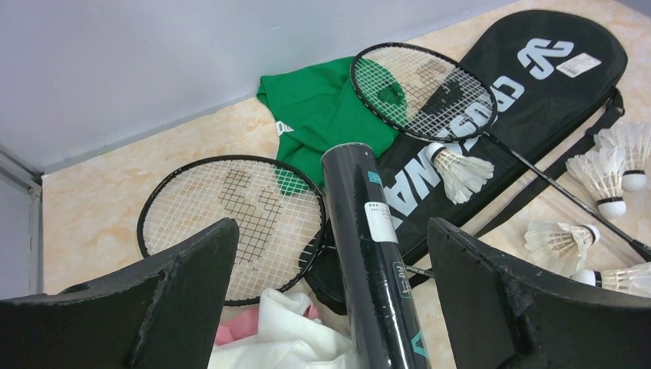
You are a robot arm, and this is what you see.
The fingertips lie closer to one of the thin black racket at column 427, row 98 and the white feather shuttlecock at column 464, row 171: the white feather shuttlecock.
